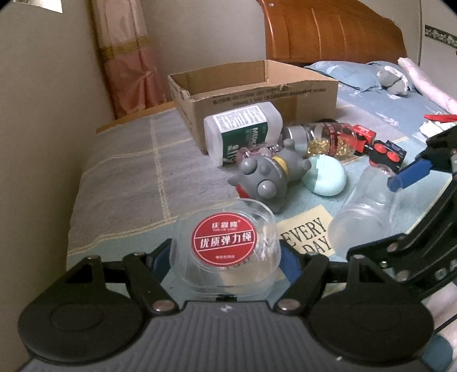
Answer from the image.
gripper aperture needed for the red round label near (224, 239)? Answer in a sentence.
The true width of the red round label near (224, 239) is 41 mm.
What's the distance from my viewpoint to the cardboard box near (303, 94)? Answer in a sentence.
The cardboard box near (303, 94) sits 278 mm from the camera.
Report the depth value at the grey toy bear near (262, 178). Answer in a sentence.
From the viewpoint of this photo, the grey toy bear near (262, 178) is 185 mm away.
Need to know the nearer one: the wooden headboard near (303, 31) or the red round label near (224, 239). Answer in a sentence.
Looking at the wooden headboard near (303, 31) and the red round label near (224, 239), the camera sits closer to the red round label.
